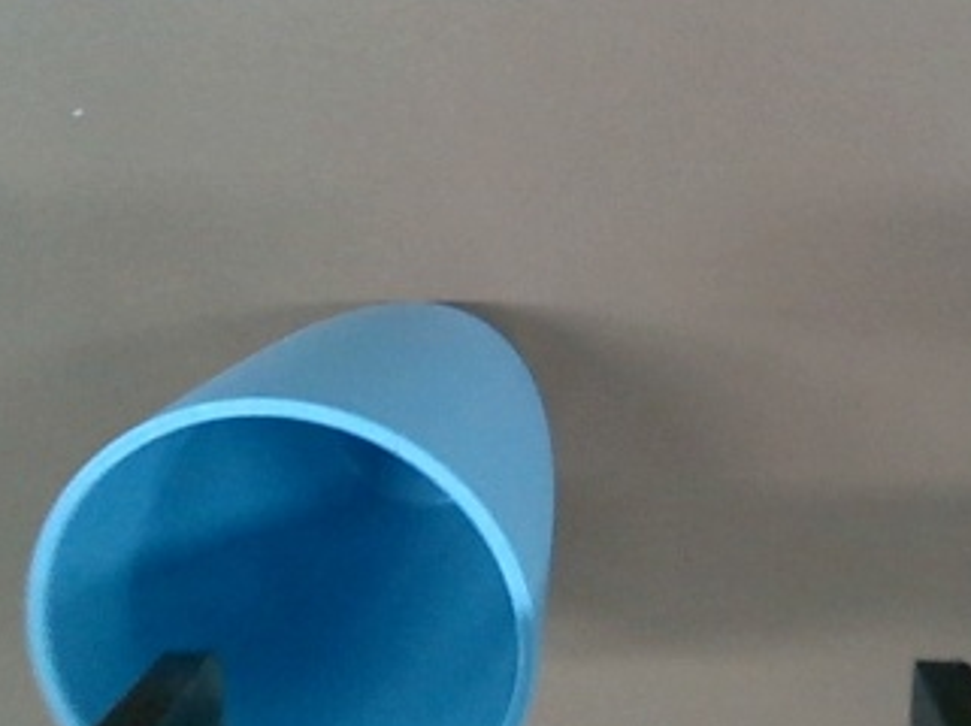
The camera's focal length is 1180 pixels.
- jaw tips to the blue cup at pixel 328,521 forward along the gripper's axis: 102 mm
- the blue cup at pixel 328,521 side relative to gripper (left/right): Left
